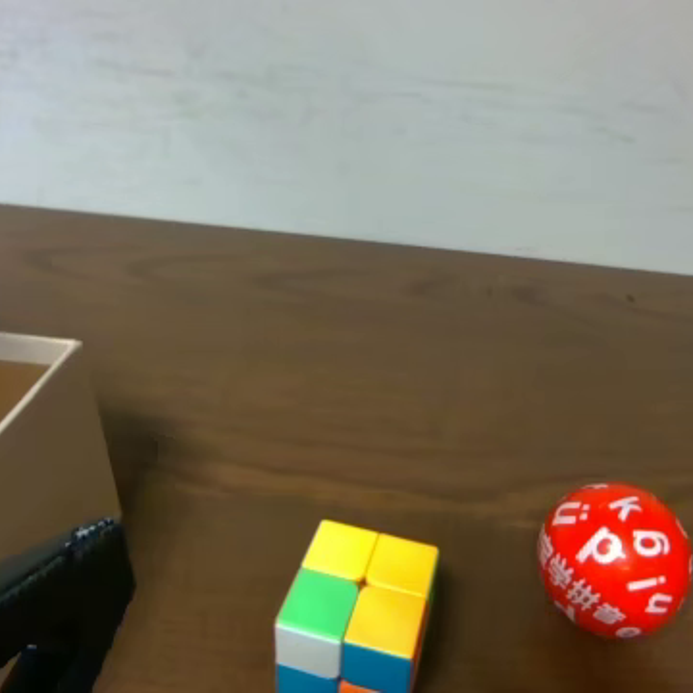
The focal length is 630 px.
Suppose the photo fades out column by column, beginning on the right. Is the red lettered ball gone before the middle of the picture? yes
If you average the pixel positions of the colour cube at (355, 613) and the red lettered ball, is the result to the left or right of the red lettered ball? left
